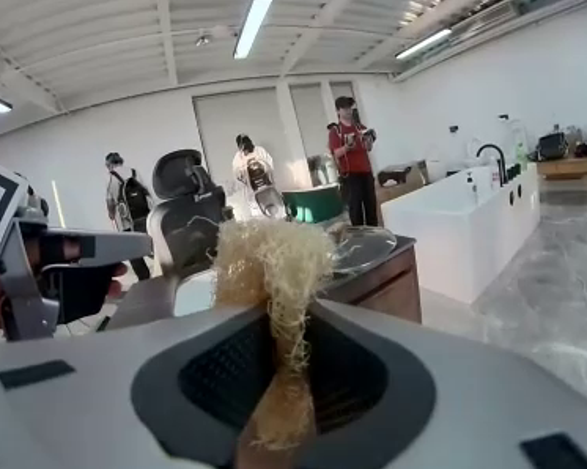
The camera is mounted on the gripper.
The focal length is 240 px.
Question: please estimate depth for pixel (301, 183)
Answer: 422 centimetres.

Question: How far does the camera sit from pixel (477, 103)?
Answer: I'd estimate 318 centimetres.

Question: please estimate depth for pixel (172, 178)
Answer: About 83 centimetres from the camera.

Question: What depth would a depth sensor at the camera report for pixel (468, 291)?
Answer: I'd say 123 centimetres.

